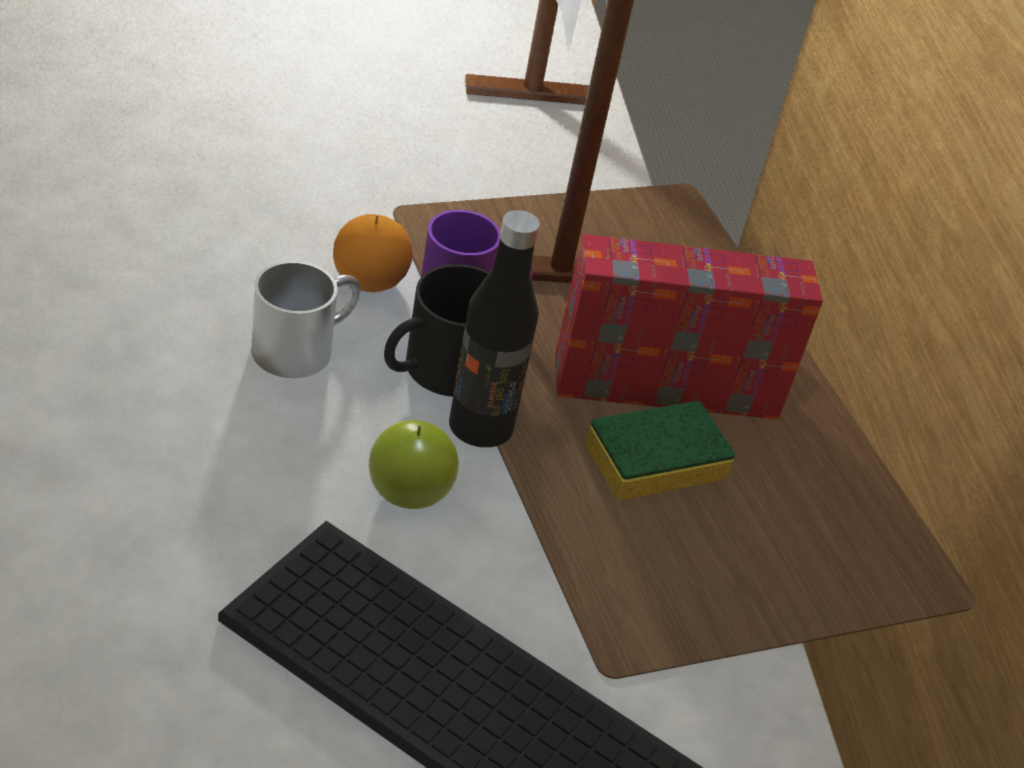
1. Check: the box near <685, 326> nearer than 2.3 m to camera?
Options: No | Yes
Yes
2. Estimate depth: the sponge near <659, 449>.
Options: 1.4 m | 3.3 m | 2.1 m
1.4 m
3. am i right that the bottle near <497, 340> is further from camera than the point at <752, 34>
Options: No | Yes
No
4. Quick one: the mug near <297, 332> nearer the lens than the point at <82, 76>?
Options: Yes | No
Yes
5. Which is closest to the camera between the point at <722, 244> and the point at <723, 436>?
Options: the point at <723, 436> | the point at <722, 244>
the point at <723, 436>
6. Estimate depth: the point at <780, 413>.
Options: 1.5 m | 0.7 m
1.5 m
